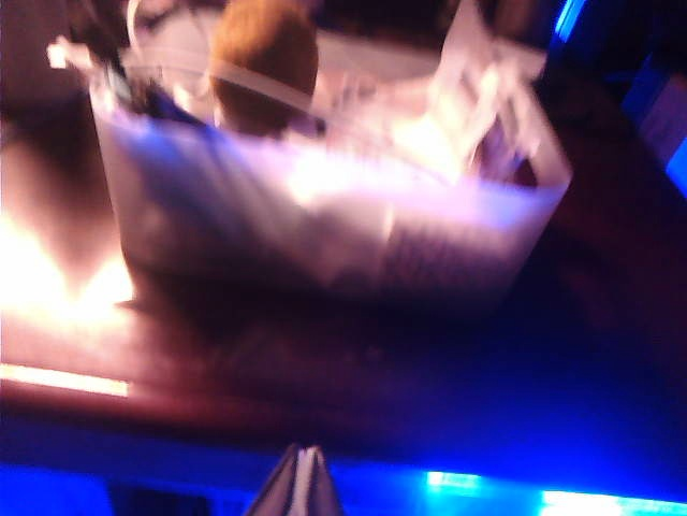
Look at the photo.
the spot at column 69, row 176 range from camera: 29.9 centimetres
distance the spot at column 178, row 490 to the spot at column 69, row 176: 19.7 centimetres
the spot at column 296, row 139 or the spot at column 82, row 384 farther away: The spot at column 296, row 139
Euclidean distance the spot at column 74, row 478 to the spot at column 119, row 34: 20.8 centimetres
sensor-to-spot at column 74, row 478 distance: 22.0 centimetres
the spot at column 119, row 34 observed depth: 23.6 centimetres
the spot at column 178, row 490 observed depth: 22.2 centimetres
